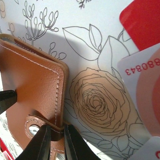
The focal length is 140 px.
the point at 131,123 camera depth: 71 millimeters
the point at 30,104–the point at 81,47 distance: 59 millimeters
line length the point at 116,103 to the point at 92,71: 19 millimeters
